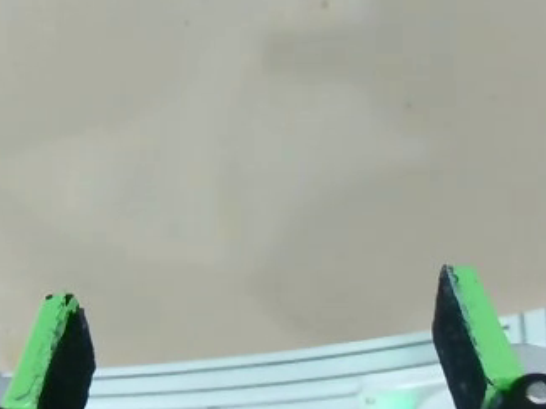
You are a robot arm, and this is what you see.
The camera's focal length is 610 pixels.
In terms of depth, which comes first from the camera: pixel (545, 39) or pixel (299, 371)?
Pixel (545, 39) sits closer.
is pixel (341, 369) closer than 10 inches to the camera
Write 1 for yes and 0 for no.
0
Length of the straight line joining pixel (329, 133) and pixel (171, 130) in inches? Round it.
I'd say 5 inches.
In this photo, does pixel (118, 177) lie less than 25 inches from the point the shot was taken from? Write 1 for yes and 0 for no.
1
